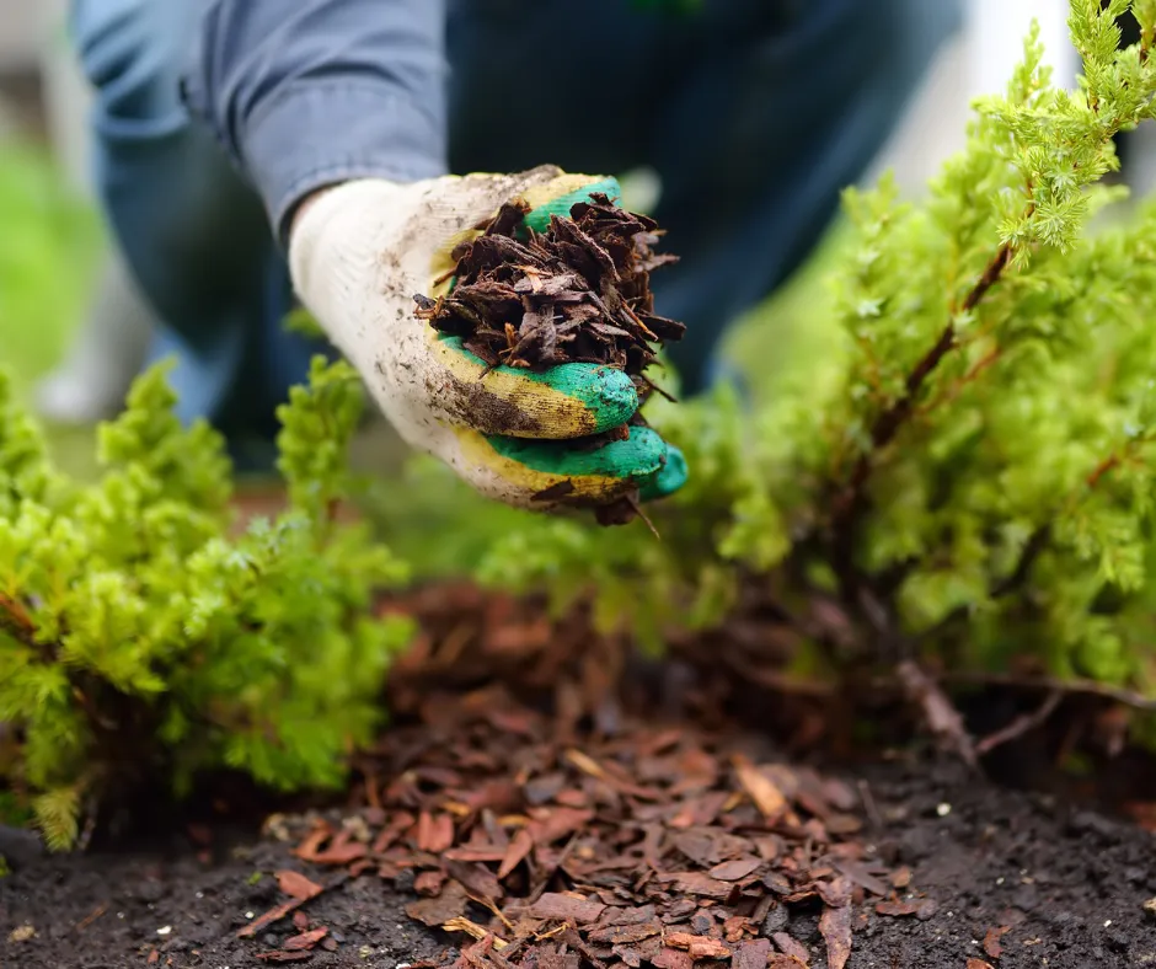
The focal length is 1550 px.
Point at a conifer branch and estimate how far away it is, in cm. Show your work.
Position in the image: (890, 429)
Opposite edges: (834, 567), (1004, 242)
Span in the image = √((1004 − 834)² + (567 − 242)²) = 367 px
Physical span ≈ 15.5 cm
Distance = focal length × physical span ÷ span in the image = 1550 × 15.5 ÷ 367 = 65.5 cm
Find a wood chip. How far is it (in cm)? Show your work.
Position in the image: (566, 908)
Opposite edges: (531, 905), (604, 910)
Span in the image = √((604 − 531)² + (910 − 905)²) = 73 px
Physical span ≈ 2.7 cm
Distance = focal length × physical span ÷ span in the image = 1550 × 2.7 ÷ 73 = 57.3 cm
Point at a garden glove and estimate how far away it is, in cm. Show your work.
Position in the image: (437, 369)
Opposite edges: (326, 192), (614, 498)
Span in the image = √((614 − 326)² + (498 − 192)²) = 420 px
Physical span ≈ 15.1 cm
Distance = focal length × physical span ÷ span in the image = 1550 × 15.1 ÷ 420 = 55.7 cm
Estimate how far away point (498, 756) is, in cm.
68.7
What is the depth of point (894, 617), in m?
0.71
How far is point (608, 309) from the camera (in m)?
0.53
